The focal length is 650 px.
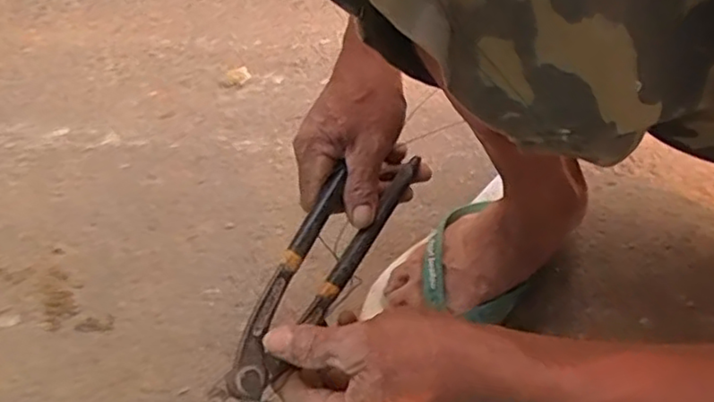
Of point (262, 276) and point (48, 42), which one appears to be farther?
point (48, 42)

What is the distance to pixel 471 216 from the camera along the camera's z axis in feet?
1.899

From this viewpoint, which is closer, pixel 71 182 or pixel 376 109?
pixel 376 109

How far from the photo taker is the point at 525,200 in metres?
0.496

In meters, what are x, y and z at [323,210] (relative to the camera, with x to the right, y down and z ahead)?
(-0.021, 0.006, 0.444)

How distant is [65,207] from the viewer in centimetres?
66.5

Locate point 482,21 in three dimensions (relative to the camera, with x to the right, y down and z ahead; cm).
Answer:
(5.9, -8.4, 29.8)

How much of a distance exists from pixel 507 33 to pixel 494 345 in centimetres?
16.4

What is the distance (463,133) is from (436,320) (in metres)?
0.361

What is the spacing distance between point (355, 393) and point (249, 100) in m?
0.448

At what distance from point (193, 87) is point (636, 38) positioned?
580mm

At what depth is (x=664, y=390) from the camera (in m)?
0.302

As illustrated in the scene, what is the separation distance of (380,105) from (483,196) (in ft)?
0.699

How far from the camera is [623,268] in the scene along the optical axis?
577 millimetres

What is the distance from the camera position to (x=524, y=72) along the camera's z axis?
0.321 meters

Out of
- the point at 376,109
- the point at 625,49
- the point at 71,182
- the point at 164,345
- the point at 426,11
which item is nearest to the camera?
the point at 426,11

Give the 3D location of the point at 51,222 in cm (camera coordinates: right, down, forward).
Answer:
(-28.2, 1.8, 65.4)

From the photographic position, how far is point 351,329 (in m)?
0.376

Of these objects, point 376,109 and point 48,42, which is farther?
point 48,42

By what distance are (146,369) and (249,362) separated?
7.73 inches

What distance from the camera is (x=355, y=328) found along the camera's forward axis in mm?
375

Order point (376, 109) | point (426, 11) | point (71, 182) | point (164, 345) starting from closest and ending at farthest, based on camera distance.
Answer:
point (426, 11), point (376, 109), point (164, 345), point (71, 182)

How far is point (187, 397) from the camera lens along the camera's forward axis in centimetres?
54.7
